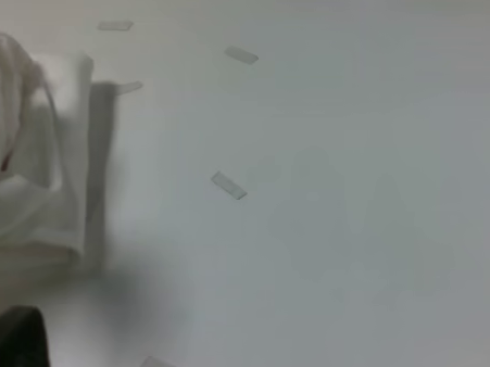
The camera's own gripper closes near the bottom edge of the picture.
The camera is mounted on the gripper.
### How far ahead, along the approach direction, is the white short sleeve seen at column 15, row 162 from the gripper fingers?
0.261 metres in the pointing direction.

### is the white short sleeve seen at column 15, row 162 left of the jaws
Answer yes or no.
Yes

